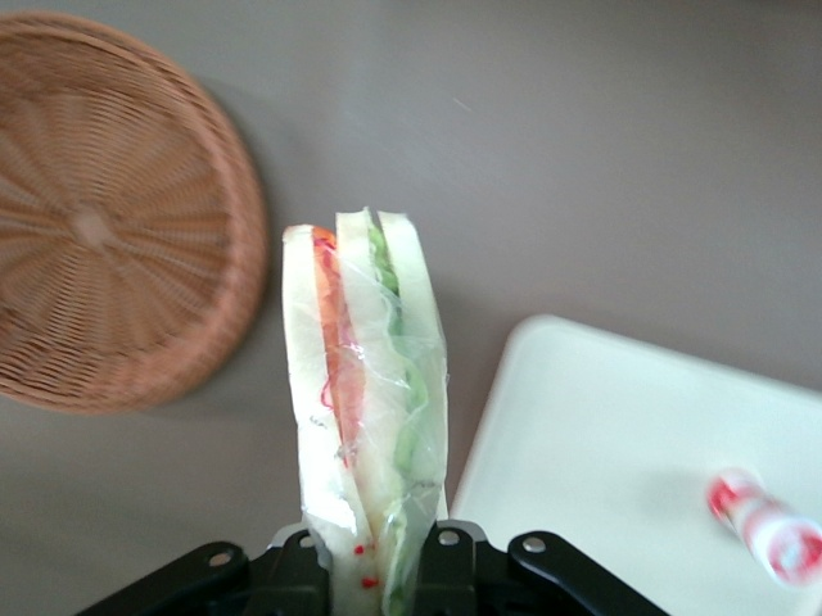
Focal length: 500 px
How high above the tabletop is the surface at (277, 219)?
0 millimeters
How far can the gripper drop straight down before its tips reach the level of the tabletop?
280 millimeters
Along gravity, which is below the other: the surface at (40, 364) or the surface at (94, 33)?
The surface at (40, 364)
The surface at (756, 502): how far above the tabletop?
60 millimeters
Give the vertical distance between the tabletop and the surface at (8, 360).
38 millimeters
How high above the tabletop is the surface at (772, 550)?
92 millimeters
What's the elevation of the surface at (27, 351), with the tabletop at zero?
25 millimeters
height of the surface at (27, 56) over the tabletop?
35 millimeters
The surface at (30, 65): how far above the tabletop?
29 millimeters
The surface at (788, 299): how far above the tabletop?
0 millimeters
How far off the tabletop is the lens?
431 millimeters
